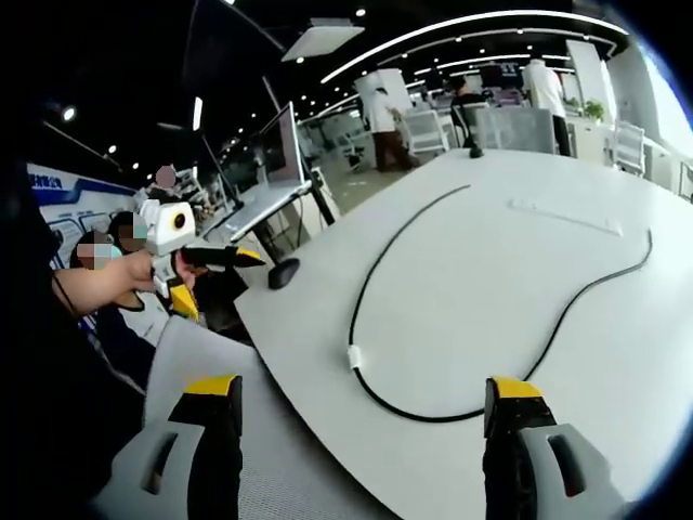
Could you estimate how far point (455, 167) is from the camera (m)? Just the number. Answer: 0.751
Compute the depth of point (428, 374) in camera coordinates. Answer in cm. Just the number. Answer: 23.4
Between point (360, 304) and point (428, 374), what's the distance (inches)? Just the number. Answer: 6.4
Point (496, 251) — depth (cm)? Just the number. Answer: 34.4
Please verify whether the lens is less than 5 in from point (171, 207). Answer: No
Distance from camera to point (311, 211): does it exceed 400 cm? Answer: No
